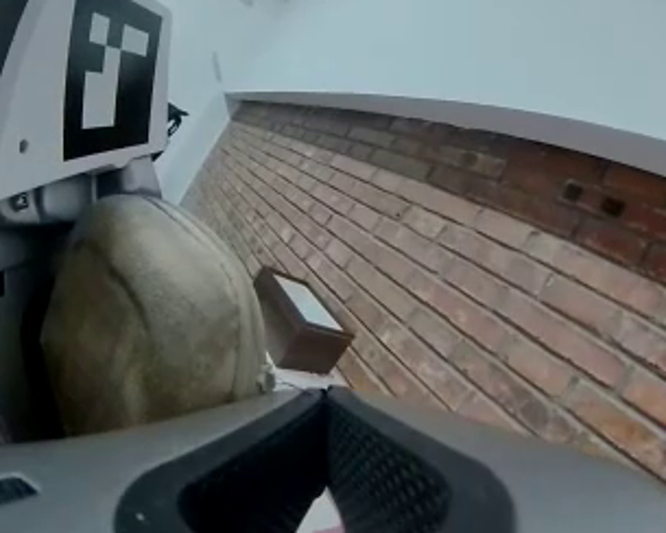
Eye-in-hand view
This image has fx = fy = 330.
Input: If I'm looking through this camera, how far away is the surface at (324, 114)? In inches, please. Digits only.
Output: 48.3
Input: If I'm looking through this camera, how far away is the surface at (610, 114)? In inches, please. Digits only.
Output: 14.0
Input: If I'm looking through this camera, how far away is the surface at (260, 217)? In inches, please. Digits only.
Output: 50.0
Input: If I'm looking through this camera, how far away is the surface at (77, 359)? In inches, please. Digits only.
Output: 3.4
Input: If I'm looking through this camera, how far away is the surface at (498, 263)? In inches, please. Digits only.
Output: 22.1
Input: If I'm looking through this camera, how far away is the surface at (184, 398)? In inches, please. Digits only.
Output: 3.3
